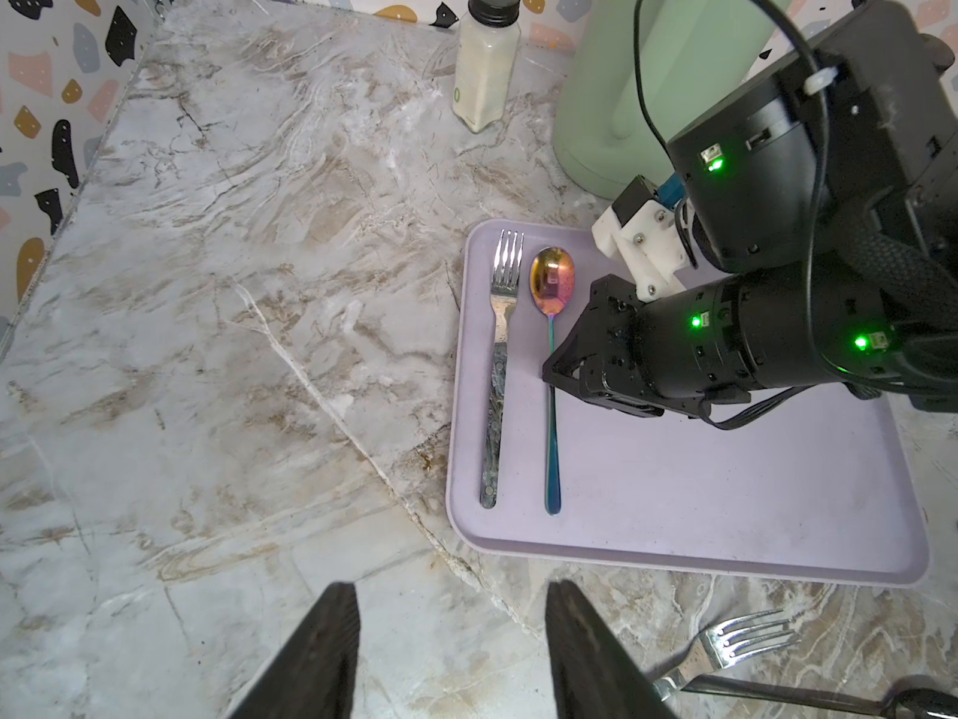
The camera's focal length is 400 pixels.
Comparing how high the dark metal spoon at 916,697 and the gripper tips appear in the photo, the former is lower.
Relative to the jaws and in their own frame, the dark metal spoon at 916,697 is 12 inches to the right, 9 inches down and 3 inches forward.
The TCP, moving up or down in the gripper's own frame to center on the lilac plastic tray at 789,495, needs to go 6 inches down.
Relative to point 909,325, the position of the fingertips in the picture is lower.
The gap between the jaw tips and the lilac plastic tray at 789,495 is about 14 inches.
